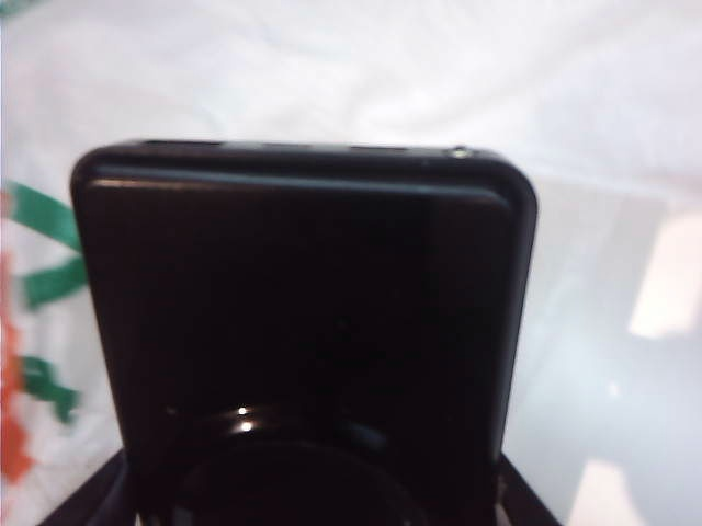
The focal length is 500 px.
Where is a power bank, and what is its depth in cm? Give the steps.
Location: (306, 329)
Edge pixels: (100, 333), (518, 333)
Size in the image = 518 - 100 = 418 px
True size: about 6.7 cm
Distance = focal length * true size / size in the image = 500 * 6.7 / 418 = 8.0 cm
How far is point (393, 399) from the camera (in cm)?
7.9
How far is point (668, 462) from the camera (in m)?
0.158
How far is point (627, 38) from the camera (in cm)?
16.5
